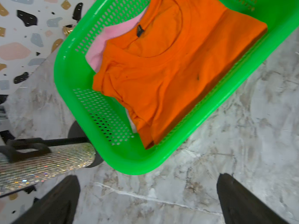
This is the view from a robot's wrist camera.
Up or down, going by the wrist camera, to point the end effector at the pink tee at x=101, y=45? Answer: up
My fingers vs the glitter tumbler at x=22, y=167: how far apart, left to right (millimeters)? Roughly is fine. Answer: 129 mm left
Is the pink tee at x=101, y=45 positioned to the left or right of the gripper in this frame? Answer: left
